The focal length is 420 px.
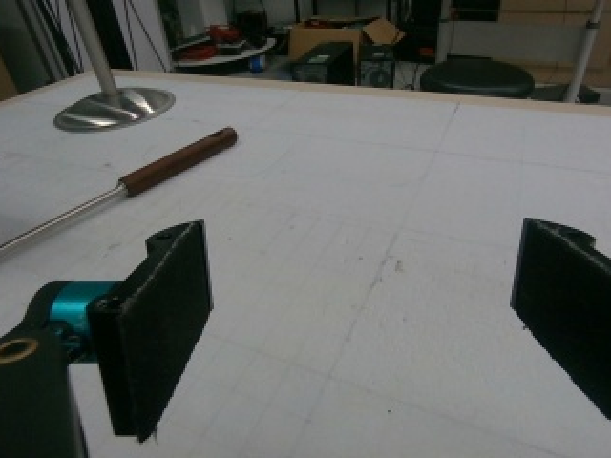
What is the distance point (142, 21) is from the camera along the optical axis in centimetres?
233.1

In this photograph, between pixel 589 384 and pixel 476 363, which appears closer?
pixel 589 384

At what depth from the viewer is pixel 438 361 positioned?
198 millimetres

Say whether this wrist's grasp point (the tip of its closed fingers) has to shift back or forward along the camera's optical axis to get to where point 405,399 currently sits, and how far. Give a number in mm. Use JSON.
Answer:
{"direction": "forward", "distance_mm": 72}

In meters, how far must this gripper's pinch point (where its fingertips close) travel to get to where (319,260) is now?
0.154

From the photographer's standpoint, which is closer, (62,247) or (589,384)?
(589,384)

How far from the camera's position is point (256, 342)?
0.217 m

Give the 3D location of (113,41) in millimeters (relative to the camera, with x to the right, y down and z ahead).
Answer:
(-675, -663, 1474)

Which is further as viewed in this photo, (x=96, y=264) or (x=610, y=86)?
(x=610, y=86)

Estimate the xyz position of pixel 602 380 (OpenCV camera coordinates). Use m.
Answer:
(0.054, 0.028, 0.074)

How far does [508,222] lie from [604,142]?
0.170 metres

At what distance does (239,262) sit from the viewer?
0.271 metres

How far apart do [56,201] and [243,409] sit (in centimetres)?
27.1

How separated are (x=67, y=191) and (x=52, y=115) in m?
0.239

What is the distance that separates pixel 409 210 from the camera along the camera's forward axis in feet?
0.987

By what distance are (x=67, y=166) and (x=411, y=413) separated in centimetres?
38.9

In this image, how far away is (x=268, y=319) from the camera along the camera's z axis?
9.03 inches

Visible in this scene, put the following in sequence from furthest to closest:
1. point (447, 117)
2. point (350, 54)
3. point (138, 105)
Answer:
point (350, 54) > point (138, 105) > point (447, 117)

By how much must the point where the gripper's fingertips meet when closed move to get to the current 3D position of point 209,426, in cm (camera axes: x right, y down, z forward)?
(-5.5, 8.0, 7.0)

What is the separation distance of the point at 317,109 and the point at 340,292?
299mm

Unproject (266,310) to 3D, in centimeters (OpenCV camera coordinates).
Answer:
(-2.2, 4.6, 23.5)

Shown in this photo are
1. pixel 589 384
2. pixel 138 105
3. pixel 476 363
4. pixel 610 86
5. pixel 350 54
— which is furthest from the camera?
pixel 610 86

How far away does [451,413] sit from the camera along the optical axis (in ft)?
0.579

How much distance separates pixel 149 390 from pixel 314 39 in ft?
9.480

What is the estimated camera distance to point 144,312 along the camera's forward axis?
0.072 meters

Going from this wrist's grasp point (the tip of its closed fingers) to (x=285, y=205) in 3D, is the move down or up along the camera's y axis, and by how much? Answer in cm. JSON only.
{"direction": "up", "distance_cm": 2.5}

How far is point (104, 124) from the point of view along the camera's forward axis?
0.490 meters
